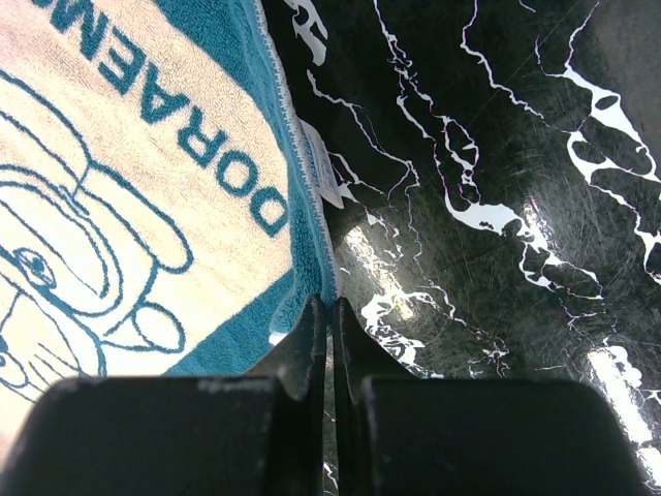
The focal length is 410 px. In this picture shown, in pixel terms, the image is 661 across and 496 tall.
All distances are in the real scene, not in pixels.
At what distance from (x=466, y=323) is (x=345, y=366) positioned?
0.501 ft

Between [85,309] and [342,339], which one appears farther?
[85,309]

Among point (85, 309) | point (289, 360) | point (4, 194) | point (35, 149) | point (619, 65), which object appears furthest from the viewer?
point (85, 309)

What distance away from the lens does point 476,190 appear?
0.615ft

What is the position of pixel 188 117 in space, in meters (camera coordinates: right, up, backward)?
(-0.077, 0.071, -0.212)

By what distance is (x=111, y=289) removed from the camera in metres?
0.291

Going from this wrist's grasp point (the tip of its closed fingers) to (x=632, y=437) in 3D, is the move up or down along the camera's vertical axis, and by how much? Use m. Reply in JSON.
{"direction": "down", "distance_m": 0.083}

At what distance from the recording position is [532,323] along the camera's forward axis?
0.686 feet

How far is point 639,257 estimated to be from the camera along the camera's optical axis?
0.588 ft

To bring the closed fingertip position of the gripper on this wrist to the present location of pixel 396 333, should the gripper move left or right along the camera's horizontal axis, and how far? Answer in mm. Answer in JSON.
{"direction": "right", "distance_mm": 38}

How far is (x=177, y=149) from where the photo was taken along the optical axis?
8.75 inches

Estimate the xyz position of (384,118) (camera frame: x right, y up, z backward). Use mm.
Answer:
(23, 61, -185)

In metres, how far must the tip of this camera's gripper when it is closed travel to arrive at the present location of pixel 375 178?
0.078

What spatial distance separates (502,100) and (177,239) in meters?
0.195

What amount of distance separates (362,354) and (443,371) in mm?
167

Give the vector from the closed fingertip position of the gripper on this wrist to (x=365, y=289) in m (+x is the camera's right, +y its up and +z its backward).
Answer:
(0.019, -0.002, -0.081)

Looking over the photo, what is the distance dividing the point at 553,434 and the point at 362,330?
78 millimetres

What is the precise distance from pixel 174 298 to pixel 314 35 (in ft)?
0.620

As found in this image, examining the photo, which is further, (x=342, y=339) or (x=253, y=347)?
(x=253, y=347)

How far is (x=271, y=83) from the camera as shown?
7.24 inches

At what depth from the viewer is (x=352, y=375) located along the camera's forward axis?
7.9 cm

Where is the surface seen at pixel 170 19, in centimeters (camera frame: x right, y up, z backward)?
(-7.9, 11.2, -19.3)

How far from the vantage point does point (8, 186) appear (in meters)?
0.272

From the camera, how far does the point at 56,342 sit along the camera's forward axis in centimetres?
34.7

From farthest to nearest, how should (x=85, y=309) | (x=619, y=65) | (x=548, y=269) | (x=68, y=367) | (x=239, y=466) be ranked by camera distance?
1. (x=68, y=367)
2. (x=85, y=309)
3. (x=548, y=269)
4. (x=619, y=65)
5. (x=239, y=466)

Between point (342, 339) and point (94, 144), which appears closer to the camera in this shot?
point (342, 339)

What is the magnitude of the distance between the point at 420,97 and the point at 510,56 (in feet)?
0.125
